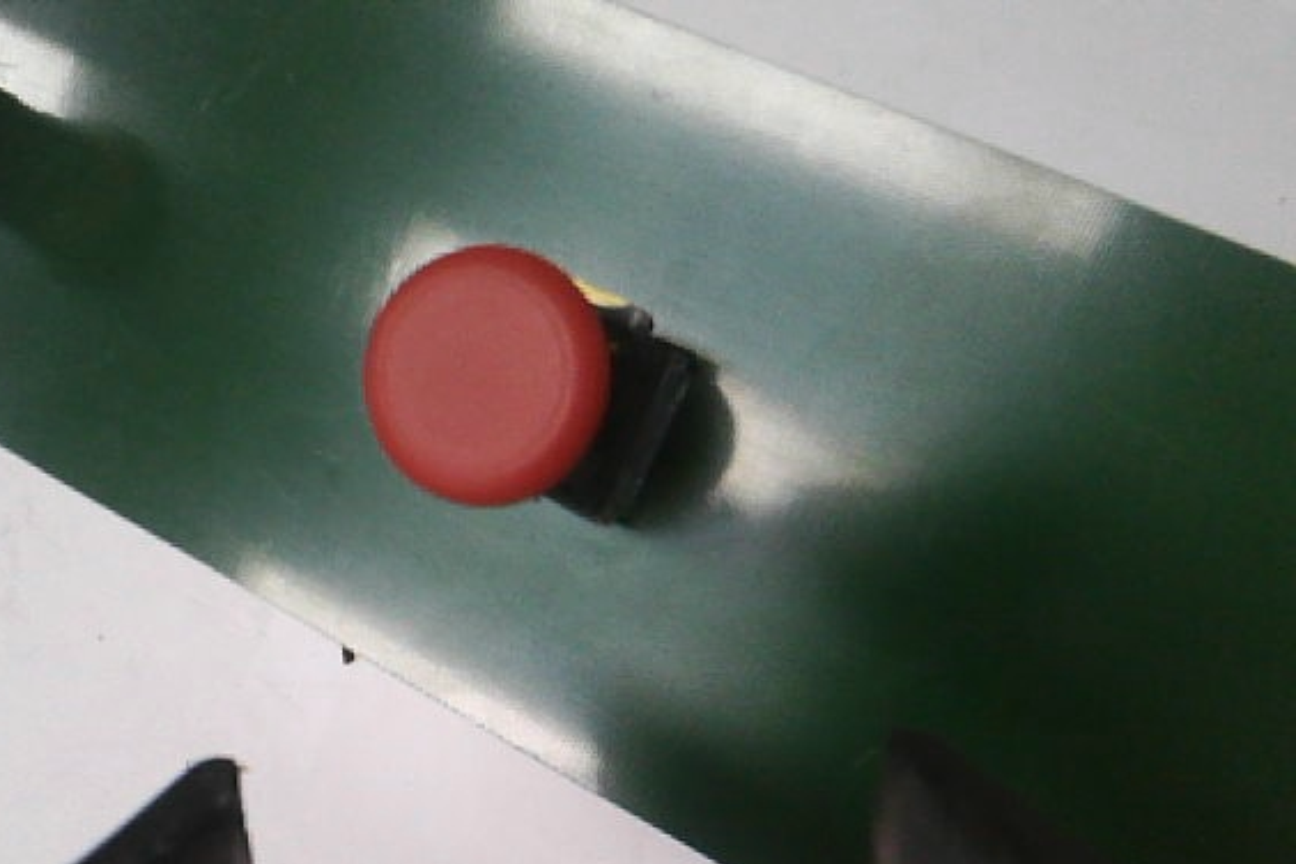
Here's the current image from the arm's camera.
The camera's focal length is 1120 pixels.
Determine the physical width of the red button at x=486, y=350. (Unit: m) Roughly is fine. 0.04
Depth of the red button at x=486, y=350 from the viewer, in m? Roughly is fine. 0.17
